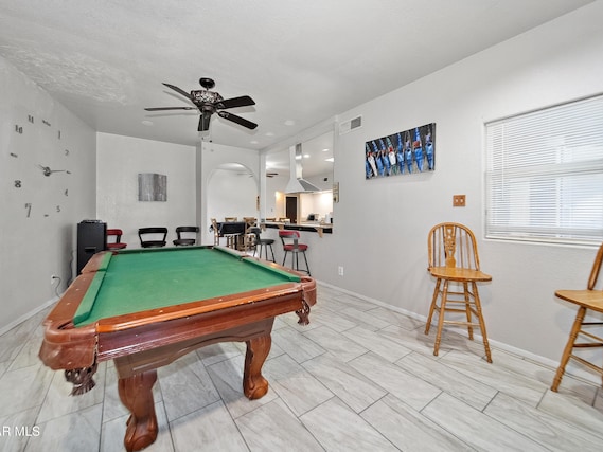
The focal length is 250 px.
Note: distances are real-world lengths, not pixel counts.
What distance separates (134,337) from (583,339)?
9.34 feet

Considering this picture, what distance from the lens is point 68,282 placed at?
366cm

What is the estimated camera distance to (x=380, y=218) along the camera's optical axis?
10.4 feet

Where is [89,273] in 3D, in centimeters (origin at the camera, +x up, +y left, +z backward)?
(-29, 130, -155)

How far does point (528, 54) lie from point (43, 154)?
5.15m

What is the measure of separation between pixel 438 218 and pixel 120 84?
392cm

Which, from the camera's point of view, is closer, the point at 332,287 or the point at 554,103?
the point at 554,103

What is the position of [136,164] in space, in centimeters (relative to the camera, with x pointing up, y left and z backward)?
(125, 334, -511)

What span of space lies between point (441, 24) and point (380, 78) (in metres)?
0.83

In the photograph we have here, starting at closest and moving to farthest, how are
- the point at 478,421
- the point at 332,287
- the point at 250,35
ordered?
1. the point at 478,421
2. the point at 250,35
3. the point at 332,287

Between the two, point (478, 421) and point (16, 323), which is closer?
point (478, 421)

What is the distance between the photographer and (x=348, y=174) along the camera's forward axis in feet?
11.8

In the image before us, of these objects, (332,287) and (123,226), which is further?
(123,226)

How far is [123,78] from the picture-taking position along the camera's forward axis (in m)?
2.85

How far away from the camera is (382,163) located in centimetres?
310

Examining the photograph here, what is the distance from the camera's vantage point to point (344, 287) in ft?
12.1

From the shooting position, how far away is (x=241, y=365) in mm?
1936

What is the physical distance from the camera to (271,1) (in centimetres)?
178

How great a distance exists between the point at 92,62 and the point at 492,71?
3.86 m

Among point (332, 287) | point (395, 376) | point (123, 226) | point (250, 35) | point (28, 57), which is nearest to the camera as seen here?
point (395, 376)

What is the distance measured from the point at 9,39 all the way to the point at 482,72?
4244 mm

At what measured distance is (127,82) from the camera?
115 inches

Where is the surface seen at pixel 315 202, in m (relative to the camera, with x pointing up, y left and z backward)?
(0.98, -0.60, -10.40)
